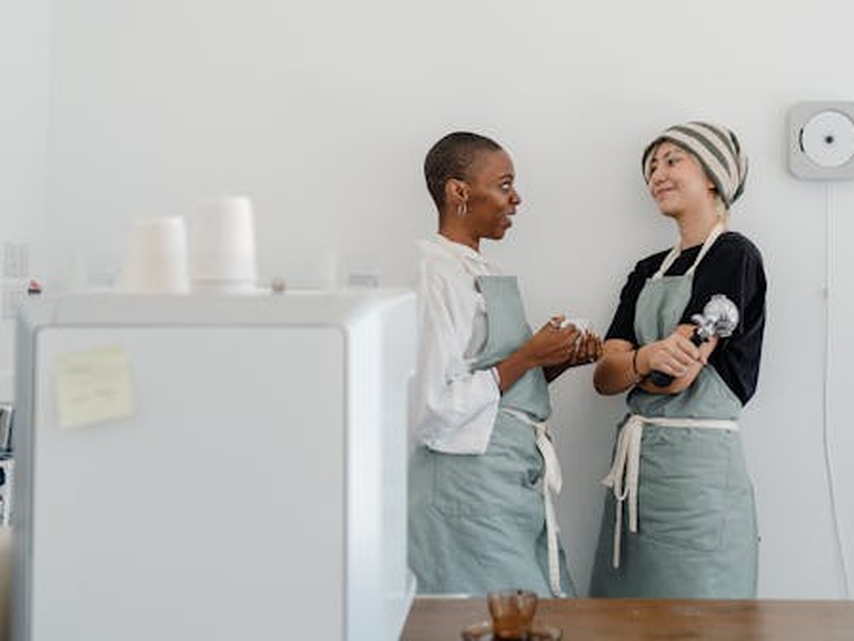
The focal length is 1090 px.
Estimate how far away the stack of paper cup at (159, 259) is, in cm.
110.8
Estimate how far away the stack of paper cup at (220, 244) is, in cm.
111.9
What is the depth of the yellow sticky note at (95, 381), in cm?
99.0
